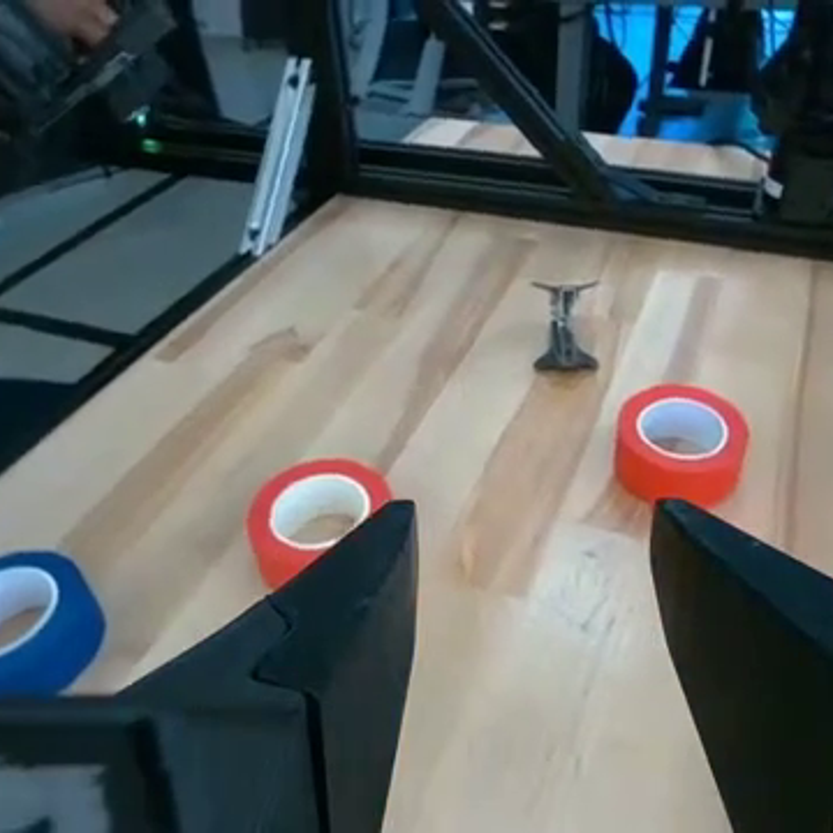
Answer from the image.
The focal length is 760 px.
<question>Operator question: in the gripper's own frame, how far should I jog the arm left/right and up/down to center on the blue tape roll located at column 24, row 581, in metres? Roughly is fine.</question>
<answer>0.19 m to the left / 0.11 m down</answer>
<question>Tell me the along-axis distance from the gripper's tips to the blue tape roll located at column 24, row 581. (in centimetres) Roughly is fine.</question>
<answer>around 16 cm</answer>
